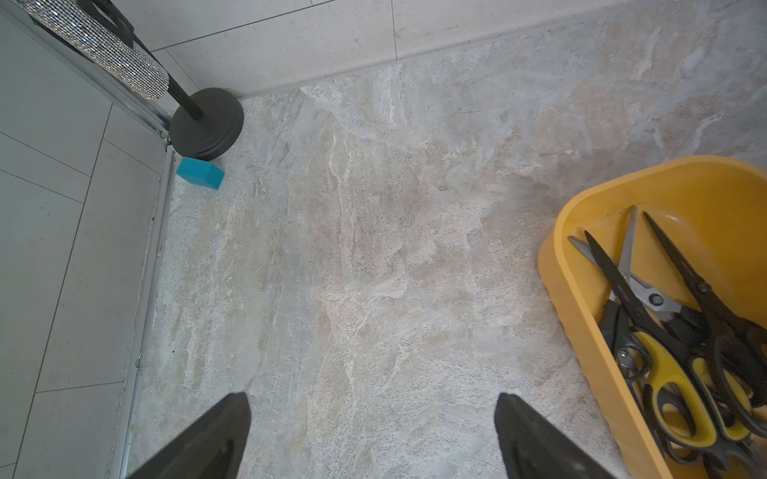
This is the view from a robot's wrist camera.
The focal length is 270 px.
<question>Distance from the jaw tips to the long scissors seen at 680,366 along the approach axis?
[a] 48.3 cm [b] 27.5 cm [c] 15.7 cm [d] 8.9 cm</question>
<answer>d</answer>
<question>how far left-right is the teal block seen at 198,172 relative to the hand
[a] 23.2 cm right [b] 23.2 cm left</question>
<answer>b</answer>
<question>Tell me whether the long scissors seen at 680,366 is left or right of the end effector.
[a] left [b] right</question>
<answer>b</answer>
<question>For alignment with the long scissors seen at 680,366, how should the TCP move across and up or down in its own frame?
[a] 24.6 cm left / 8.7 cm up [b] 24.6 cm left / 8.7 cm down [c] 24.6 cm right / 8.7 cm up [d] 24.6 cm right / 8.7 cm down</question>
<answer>d</answer>
